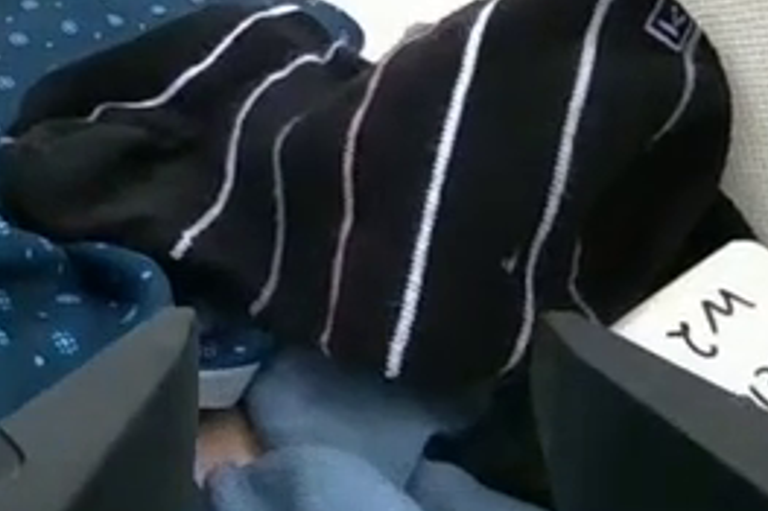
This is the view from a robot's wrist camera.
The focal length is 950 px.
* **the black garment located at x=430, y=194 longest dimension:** 13.1 cm
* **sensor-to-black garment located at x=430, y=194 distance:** 16.5 cm
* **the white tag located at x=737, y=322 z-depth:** 17.5 cm
